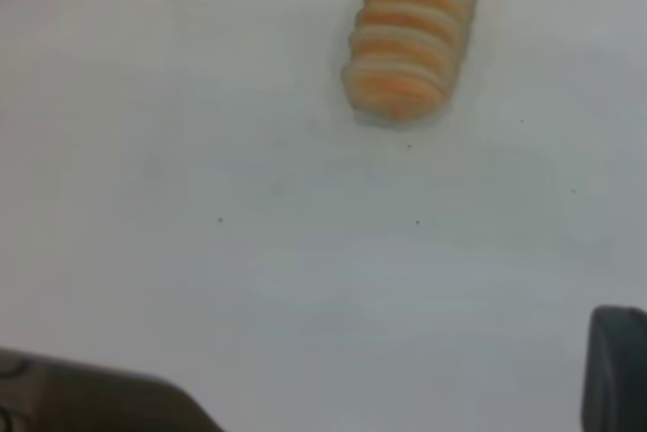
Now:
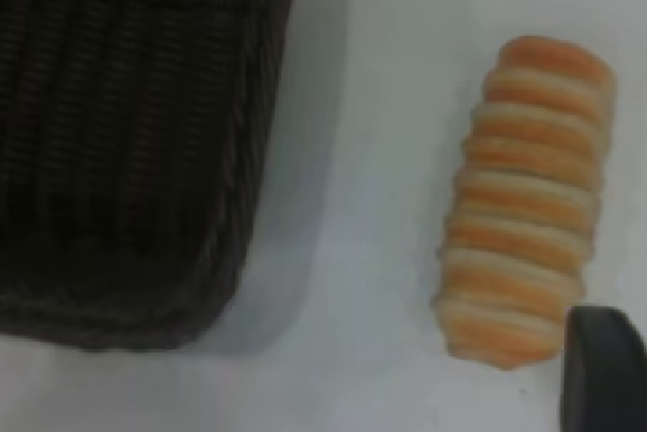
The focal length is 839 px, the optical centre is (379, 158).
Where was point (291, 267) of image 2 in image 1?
[228, 61]
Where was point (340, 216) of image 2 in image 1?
[272, 27]
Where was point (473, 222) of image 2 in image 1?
[380, 9]
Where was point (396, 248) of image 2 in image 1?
[316, 51]
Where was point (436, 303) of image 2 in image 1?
[343, 72]
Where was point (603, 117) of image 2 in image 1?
out of view
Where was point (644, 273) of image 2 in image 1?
[507, 73]
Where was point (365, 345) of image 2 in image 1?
[287, 116]
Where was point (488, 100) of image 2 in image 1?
out of view
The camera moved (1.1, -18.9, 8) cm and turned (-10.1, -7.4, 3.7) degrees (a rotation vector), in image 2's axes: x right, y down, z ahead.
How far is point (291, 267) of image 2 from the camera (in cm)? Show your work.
In image 1: (228, 61)
Lens distortion: small
With the camera's turn undone = (228, 61) rotated by (10.1, 7.4, -3.7) degrees = (324, -84)
Disparity in y = -84 - 267 = -351 px
Pixels from centre = -84 - 158 = -242 px
Depth = (focal length * move down - pixels from centre * move ahead) / disparity = (839 * (-18.9) - (-242) * 8) / (-351) = (-15857.1 - (-1936)) / (-351) = -13921.1 / (-351) = 39.7 cm
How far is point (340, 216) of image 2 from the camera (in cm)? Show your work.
In image 1: (272, 27)
Lens distortion: small
With the camera's turn undone = (272, 27) rotated by (10.1, 7.4, -3.7) degrees = (365, -125)
Disparity in y = -125 - 216 = -341 px
Pixels from centre = -125 - 158 = -283 px
Depth = (focal length * move down - pixels from centre * move ahead) / disparity = (839 * (-18.9) - (-283) * 8) / (-341) = (-15857.1 - (-2264)) / (-341) = -13593.1 / (-341) = 39.9 cm
